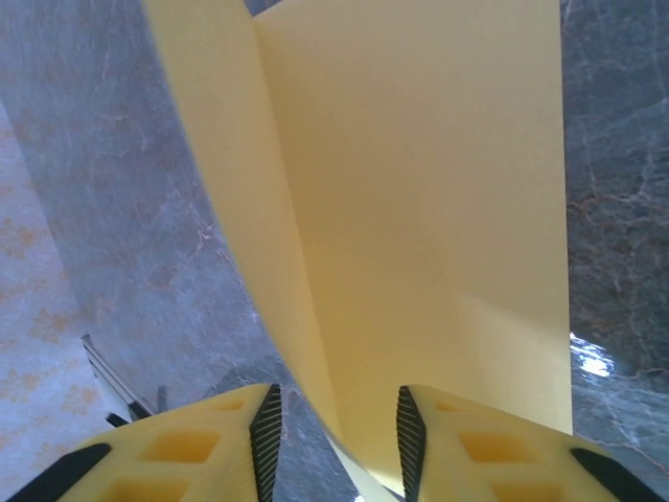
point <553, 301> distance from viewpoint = 97 mm.
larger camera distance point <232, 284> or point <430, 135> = Point <232, 284>.
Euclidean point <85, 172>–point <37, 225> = 335 mm.
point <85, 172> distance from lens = 337 mm.
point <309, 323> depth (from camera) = 170 mm.
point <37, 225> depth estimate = 584 mm.
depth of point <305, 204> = 149 mm.
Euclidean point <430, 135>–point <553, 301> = 51 mm.
